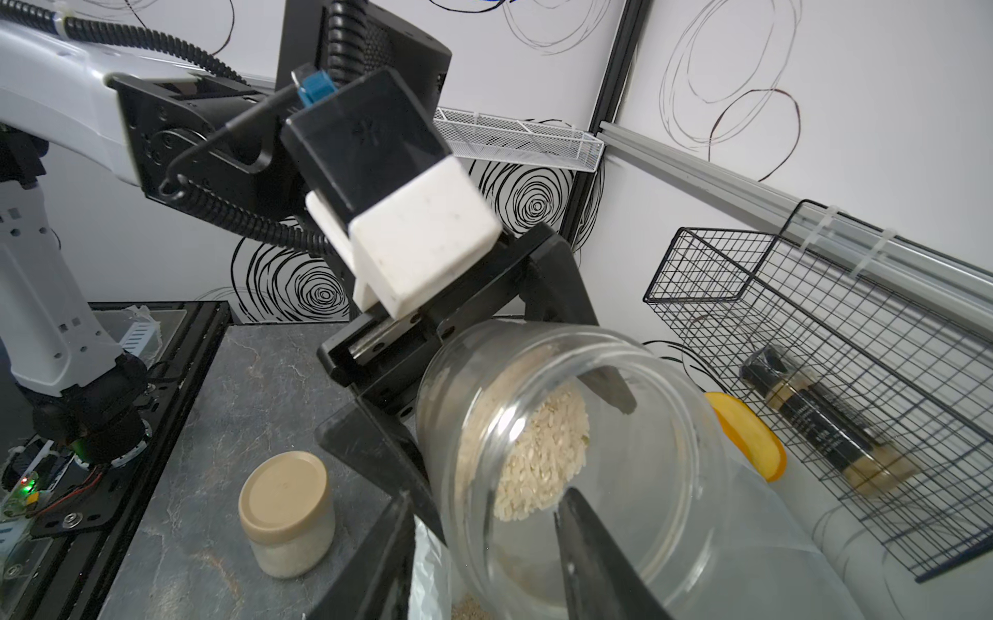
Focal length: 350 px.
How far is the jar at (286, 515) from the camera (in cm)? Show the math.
True size ≈ 12.5 cm
Opposite edges: (276, 455), (296, 575)
Apparent size = √((296 − 276)² + (575 − 455)²) = 122 px
Depth = focal length × true size ÷ apparent size = 350 × 12.5 ÷ 122 = 35.9 cm
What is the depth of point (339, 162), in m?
0.07
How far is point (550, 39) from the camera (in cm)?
60.8
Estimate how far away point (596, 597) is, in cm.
6.6
